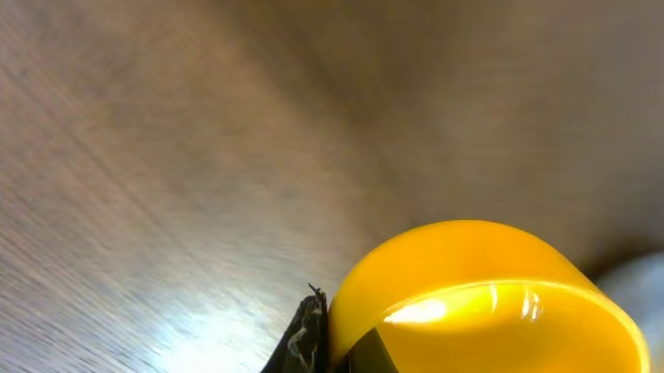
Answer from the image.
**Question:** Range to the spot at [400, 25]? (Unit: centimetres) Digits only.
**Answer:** 12.4

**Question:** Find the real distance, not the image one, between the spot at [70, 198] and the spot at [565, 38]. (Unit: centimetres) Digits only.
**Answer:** 18.1

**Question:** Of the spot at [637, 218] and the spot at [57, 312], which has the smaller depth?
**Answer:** spot at [57, 312]

